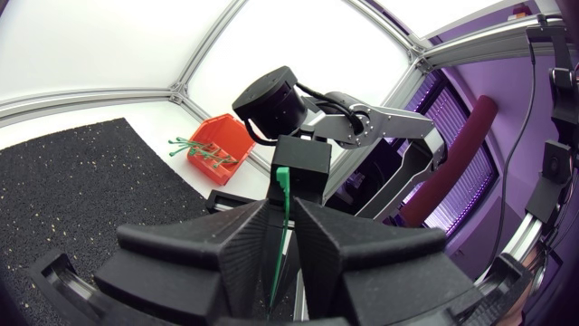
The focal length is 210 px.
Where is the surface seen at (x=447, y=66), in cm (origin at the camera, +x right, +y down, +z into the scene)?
(58.5, -28.6, 50.2)

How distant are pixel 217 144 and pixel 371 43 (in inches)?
27.14

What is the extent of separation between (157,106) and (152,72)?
0.125m

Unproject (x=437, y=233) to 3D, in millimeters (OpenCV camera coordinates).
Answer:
(38, 21, 36)

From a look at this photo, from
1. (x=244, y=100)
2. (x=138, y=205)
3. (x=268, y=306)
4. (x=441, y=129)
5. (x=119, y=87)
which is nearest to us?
(x=268, y=306)

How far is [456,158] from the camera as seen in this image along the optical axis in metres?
1.628

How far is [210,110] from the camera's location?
2.630 ft

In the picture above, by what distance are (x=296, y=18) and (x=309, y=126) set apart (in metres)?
0.672

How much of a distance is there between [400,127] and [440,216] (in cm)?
320.7

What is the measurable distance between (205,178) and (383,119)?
448 millimetres

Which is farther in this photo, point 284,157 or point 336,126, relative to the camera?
point 336,126

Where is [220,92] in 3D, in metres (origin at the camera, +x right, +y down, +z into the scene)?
(-0.244, -0.221, 0.780)

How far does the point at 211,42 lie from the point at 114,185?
65.3cm

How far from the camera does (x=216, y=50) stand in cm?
73.9

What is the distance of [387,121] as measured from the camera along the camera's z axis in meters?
0.268

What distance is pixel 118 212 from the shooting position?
0.809 ft

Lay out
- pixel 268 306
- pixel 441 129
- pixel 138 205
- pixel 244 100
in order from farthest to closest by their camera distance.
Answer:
pixel 441 129, pixel 138 205, pixel 244 100, pixel 268 306

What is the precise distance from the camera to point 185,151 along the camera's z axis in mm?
553

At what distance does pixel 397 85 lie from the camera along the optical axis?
0.661 meters

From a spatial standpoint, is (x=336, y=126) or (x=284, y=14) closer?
(x=336, y=126)

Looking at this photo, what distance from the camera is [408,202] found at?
6.329ft

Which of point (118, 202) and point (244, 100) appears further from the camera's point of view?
point (118, 202)

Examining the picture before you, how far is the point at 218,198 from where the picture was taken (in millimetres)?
193
